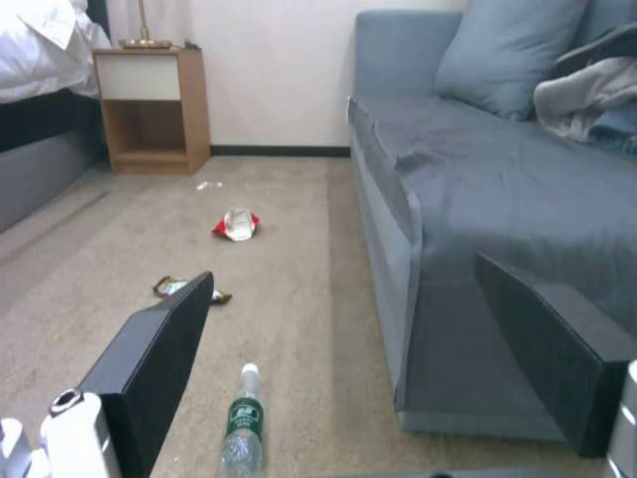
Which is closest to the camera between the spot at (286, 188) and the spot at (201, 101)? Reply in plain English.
The spot at (286, 188) is nearer the lens.

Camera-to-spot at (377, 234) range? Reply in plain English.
The depth is 0.62 metres.

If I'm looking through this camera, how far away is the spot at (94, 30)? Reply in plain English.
Looks like 1.60 metres.

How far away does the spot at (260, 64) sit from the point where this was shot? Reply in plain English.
It's 1.78 metres away.

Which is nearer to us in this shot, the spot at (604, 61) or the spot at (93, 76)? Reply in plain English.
The spot at (604, 61), by the look of it.

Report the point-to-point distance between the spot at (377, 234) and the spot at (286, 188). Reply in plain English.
0.92 metres

